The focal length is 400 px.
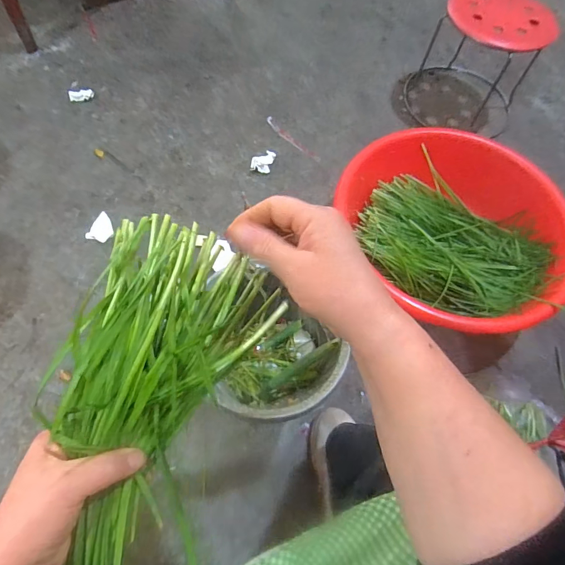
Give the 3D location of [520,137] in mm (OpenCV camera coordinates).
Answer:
(700, -426, 1184)

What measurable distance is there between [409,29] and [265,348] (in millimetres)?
1324

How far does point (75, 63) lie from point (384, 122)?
1004 mm

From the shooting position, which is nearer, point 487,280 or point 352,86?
point 487,280

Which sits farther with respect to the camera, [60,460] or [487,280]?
[487,280]

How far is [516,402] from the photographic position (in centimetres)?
73.2

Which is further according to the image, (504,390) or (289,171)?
(289,171)

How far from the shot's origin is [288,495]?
0.753 meters

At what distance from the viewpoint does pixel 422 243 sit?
0.921 meters

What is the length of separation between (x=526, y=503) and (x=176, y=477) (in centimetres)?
65.7

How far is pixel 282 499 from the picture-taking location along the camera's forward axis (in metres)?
0.748

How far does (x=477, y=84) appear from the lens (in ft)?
4.523

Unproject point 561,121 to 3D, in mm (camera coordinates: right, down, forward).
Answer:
(874, -505, 1265)

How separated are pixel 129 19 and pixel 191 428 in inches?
55.48

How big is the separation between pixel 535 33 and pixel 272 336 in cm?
101.0

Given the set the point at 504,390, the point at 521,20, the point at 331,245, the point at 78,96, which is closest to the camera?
the point at 331,245

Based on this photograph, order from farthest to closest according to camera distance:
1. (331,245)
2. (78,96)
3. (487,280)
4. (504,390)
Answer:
(78,96)
(487,280)
(504,390)
(331,245)

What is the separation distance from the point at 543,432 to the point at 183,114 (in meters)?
1.177

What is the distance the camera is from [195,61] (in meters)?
1.314

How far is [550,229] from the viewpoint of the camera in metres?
0.877

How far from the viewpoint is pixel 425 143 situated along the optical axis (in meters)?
0.987

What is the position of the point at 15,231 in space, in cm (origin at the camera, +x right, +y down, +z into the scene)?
(-64.8, -12.3, 95.2)

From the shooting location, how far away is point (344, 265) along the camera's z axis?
268mm
